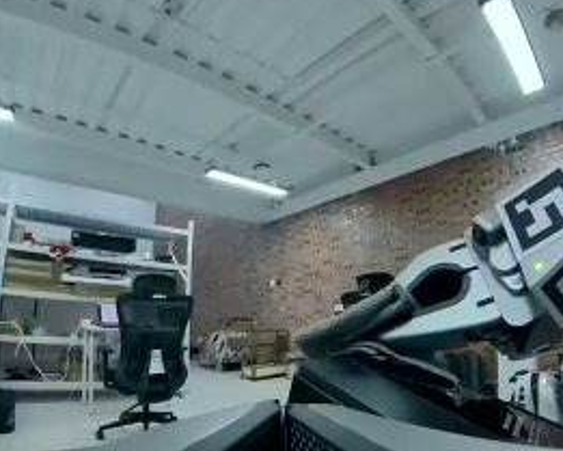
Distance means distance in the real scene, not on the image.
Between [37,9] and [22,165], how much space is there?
87.79 inches

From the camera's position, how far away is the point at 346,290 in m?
4.406

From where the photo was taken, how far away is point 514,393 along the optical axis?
1.791m

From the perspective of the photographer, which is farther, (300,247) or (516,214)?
(300,247)

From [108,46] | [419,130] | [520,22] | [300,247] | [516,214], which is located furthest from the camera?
[300,247]

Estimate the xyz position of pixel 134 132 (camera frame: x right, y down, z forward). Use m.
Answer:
(-1.808, -1.157, 3.779)

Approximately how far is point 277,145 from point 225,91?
4.388 feet

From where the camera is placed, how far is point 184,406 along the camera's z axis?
283.9 cm

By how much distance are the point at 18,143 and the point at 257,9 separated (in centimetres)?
327.7

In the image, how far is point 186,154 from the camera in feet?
14.325

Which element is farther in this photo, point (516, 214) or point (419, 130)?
point (419, 130)

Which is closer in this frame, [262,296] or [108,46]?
[108,46]

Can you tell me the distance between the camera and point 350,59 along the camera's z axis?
272.5 centimetres

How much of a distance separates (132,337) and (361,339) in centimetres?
201.8

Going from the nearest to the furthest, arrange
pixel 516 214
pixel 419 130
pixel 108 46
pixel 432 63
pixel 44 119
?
pixel 516 214 < pixel 108 46 < pixel 432 63 < pixel 44 119 < pixel 419 130

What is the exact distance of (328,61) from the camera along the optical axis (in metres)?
2.766

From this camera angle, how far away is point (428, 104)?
130.53 inches

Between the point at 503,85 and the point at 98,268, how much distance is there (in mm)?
4680

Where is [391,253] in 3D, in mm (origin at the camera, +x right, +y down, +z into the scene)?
(1406, 353, 4010)

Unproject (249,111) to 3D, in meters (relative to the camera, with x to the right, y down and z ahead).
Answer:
(-0.333, -1.176, 3.244)

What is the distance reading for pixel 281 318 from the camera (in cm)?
514.1

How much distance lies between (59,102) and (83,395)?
2976 millimetres

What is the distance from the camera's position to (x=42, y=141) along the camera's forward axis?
3501 mm
